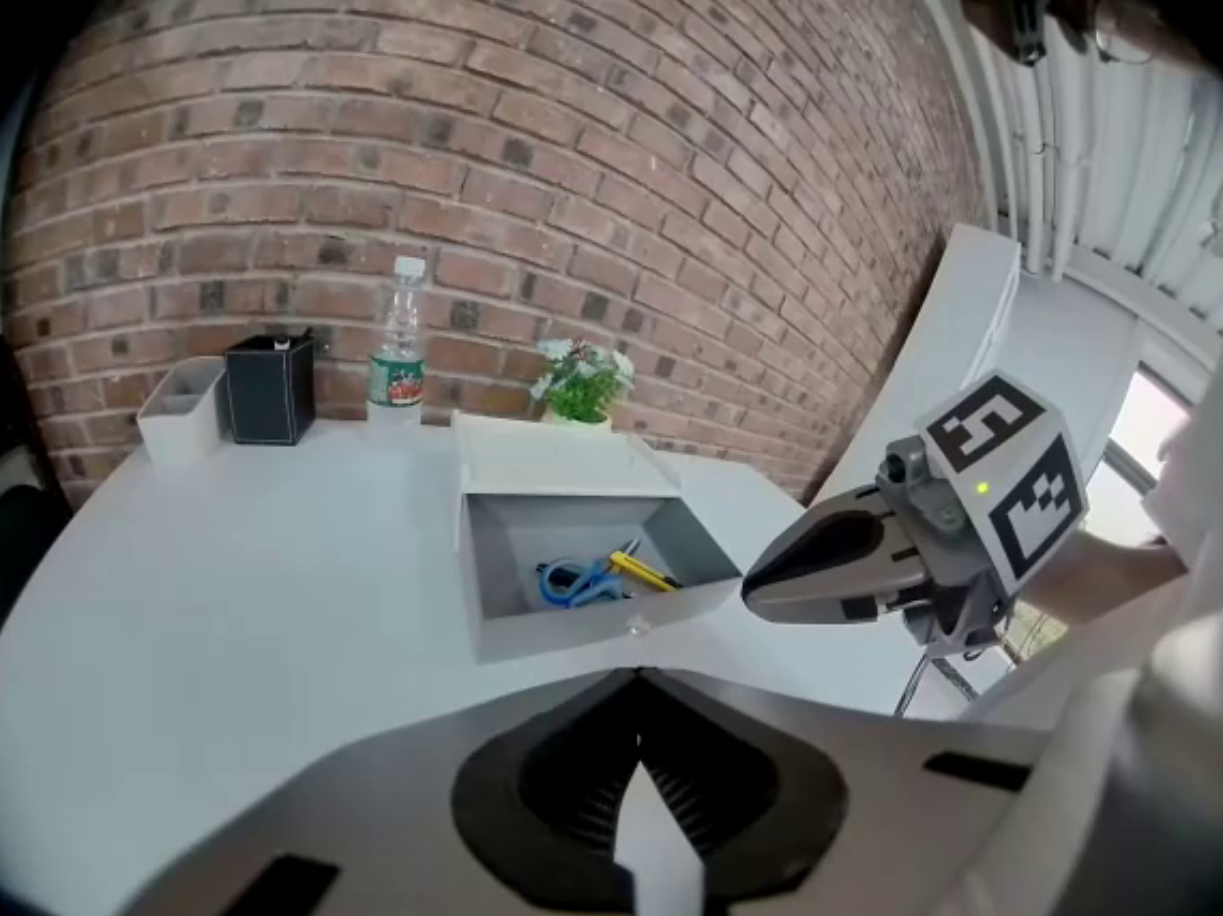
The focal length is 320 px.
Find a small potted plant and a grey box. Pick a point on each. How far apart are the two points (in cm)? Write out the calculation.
Small potted plant: at (586, 374), depth ≈ 39.6 cm
Grey box: at (509, 533), depth ≈ 28.3 cm
Gap across the image ≈ 19.8 cm
Depth gap = 39.6 − 28.3 = 11.3 cm
Total distance = √(gap across the image² + depth gap²) = √(19.8² + 11.3²) = 22.8 cm
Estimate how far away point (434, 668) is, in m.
0.175
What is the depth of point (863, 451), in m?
1.027
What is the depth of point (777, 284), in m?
0.575
